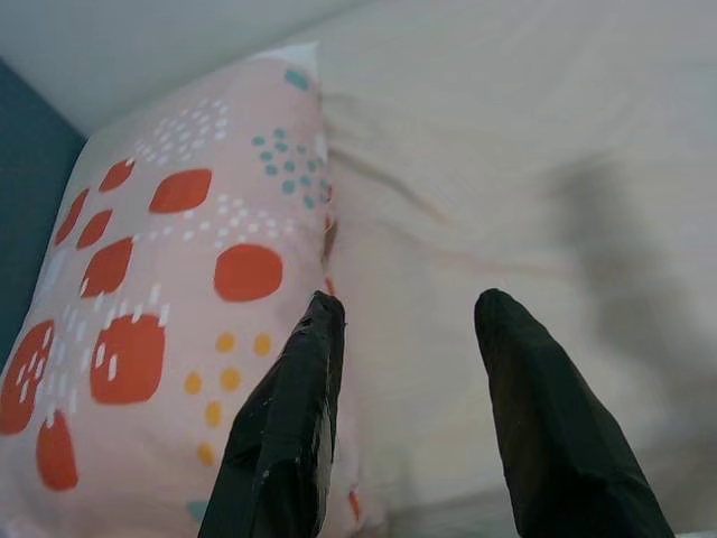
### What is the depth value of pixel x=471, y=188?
20.0 in.

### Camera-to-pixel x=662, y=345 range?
Pixel x=662, y=345 sits about 14.2 in away.

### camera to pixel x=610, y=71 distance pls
About 21.3 in.

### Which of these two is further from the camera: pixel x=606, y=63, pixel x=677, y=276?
Pixel x=606, y=63, it's more distant.

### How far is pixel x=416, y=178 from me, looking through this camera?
About 21.4 in from the camera.

